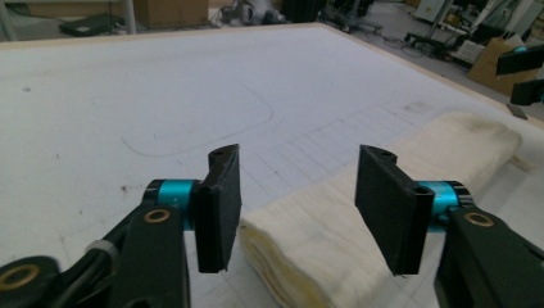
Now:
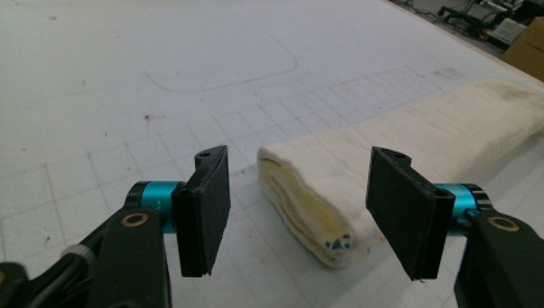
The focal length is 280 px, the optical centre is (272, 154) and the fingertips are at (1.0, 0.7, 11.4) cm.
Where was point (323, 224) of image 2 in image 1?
[305, 295]
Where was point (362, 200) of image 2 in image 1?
[342, 267]
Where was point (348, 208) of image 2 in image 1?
[328, 281]
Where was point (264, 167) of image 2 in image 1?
[245, 234]
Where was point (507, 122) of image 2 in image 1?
[476, 158]
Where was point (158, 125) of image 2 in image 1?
[136, 195]
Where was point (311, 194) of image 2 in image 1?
[290, 267]
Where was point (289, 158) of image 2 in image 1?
[267, 228]
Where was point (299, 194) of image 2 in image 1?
[280, 265]
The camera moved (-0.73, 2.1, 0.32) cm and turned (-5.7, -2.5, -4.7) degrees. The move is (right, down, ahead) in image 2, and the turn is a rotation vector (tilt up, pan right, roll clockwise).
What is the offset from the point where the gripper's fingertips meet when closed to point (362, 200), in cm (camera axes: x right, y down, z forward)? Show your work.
In image 1: (342, 267)
Lens distortion: small
Corrected for the turn = (342, 267) rotated by (5.7, 2.5, 4.7) degrees = (344, 242)
Parallax in y = 242 − 200 = 42 px
Pixels from centre = 242 − 154 = 88 px
Depth = (focal length × move down − pixels from centre × move ahead) ÷ parallax = (280 × 2.1 − 88 × 0.32) ÷ 42 = (588 − 28.16) ÷ 42 = 559.84 ÷ 42 = 13.3 cm
Right of the camera = (x − centre x) × depth ÷ focal length = (362 − 272) × 13.3 ÷ 280 = 4.3 cm
Down from the camera = (y − centre y) × depth ÷ focal length = (200 − 154) × 13.3 ÷ 280 = 2.2 cm
Offset = (right, down, depth) − fingertips = (4.3, 2.2, 13.3) − (1.0, 0.7, 11.4) = (3.3, 1.5, 1.9) cm
Would closing now pinch that exact spot? no
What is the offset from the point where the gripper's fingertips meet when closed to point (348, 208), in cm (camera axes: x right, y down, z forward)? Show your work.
In image 1: (328, 281)
Lens distortion: small
Corrected for the turn = (328, 281) rotated by (5.7, 2.5, 4.7) degrees = (329, 254)
Parallax in y = 254 − 208 = 46 px
Pixels from centre = 254 − 154 = 100 px
Depth = (focal length × move down − pixels from centre × move ahead) ÷ parallax = (280 × 2.1 − 100 × 0.32) ÷ 46 = (588 − 32) ÷ 46 = 556 ÷ 46 = 12.1 cm
Right of the camera = (x − centre x) × depth ÷ focal length = (348 − 272) × 12.1 ÷ 280 = 3.3 cm
Down from the camera = (y − centre y) × depth ÷ focal length = (208 − 154) × 12.1 ÷ 280 = 2.3 cm
Offset = (right, down, depth) − fingertips = (3.3, 2.3, 12.1) − (1.0, 0.7, 11.4) = (2.3, 1.6, 0.7) cm
Would closing now pinch that exact spot? maybe
